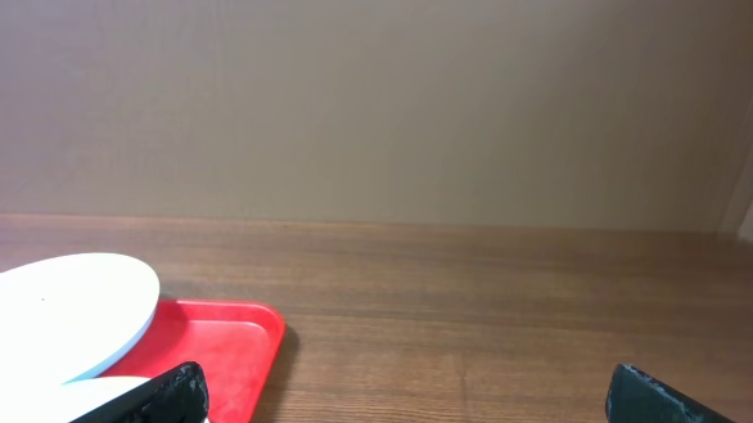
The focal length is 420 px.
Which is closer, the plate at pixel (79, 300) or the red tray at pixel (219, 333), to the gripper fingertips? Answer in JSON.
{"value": "red tray"}
